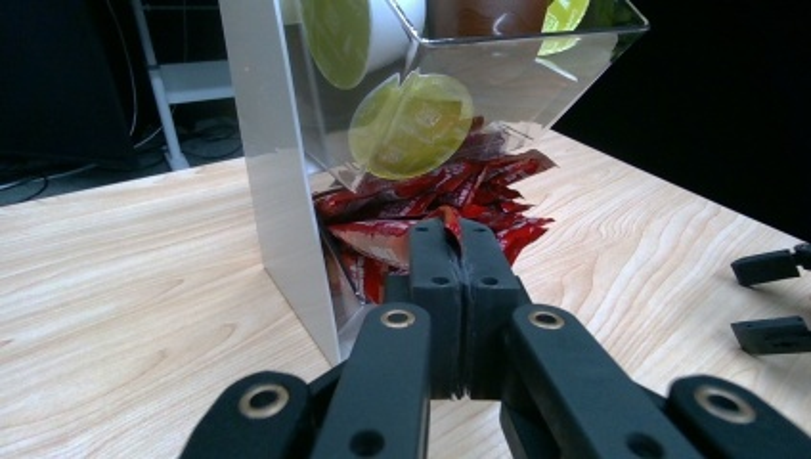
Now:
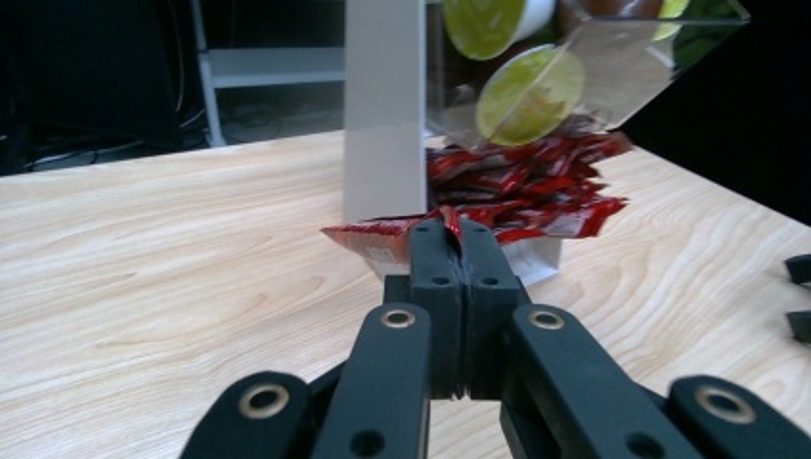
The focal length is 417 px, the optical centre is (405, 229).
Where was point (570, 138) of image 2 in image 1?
[478, 162]
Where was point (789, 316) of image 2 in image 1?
[734, 327]
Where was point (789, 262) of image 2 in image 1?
[734, 265]
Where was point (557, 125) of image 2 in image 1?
[455, 150]
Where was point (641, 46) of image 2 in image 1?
[531, 62]
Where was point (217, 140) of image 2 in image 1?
[176, 158]
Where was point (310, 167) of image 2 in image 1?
[236, 194]
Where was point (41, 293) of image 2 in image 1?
out of view
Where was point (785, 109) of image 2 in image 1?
[733, 98]
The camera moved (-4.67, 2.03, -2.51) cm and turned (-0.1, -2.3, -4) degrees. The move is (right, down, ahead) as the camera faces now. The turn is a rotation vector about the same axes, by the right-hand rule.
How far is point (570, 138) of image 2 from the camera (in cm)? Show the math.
Match in image 1: (478, 162)
Lens distortion: small
With the camera's turn undone = (478, 162) rotated by (0.1, 2.3, 4) degrees = (500, 167)
Disparity in x = 500 - 570 = -70 px
Pixels from centre = 500 - 405 = 95 px
Depth = (focal length · move right - pixels from centre · move ahead) / disparity = (417 · (-4.67) - 95 · (-2.51)) / (-70) = (-1947.39 - (-238.45)) / (-70) = -1708.94 / (-70) = 24.4 cm
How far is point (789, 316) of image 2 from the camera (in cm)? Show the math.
Match in image 1: (734, 327)
Lens distortion: small
With the camera's turn undone = (734, 327) rotated by (0.1, 2.3, 4) degrees = (754, 354)
Disparity in y = 354 - 316 = 38 px
Pixels from centre = 354 - 229 = 125 px
Depth = (focal length · move down - pixels from centre · move ahead) / disparity = (417 · 2.03 - 125 · (-2.51)) / 38 = (846.51 - (-313.75)) / 38 = 1160.26 / 38 = 30.5 cm
